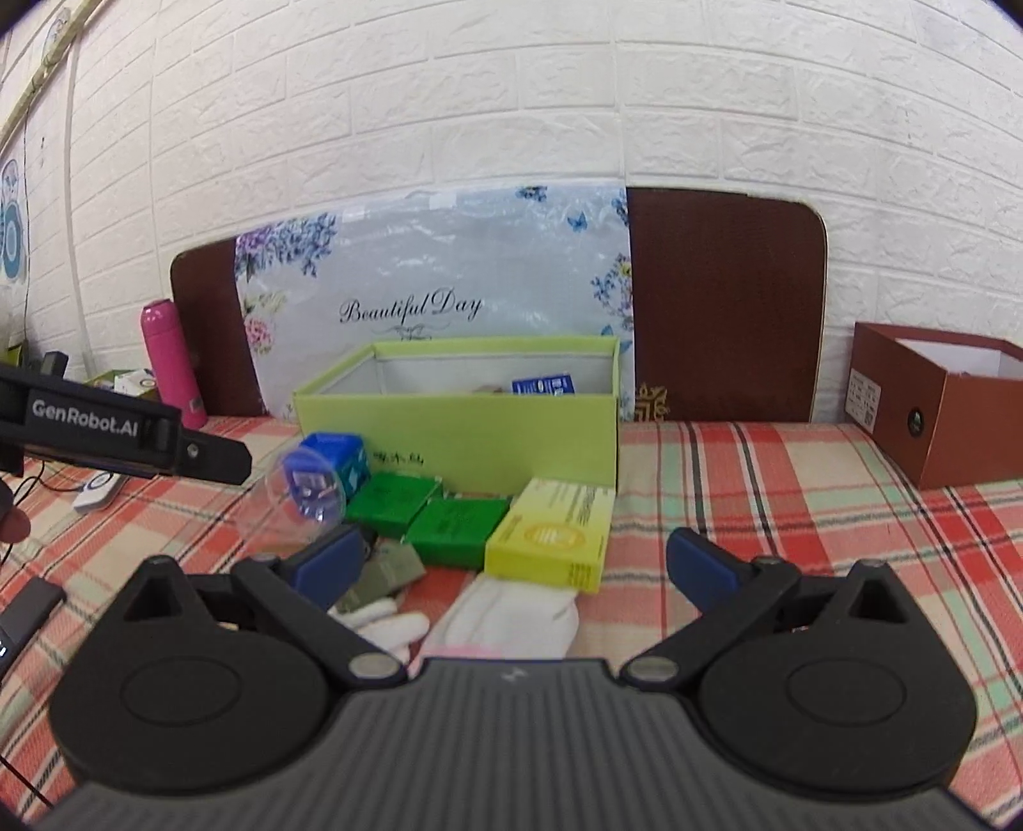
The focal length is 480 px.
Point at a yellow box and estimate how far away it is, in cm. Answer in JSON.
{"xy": [552, 537], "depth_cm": 27.4}
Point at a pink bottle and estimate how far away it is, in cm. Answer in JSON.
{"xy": [161, 324], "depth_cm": 52.5}
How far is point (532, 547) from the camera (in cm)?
26.1
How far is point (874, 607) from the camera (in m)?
0.067
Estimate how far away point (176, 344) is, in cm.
55.2
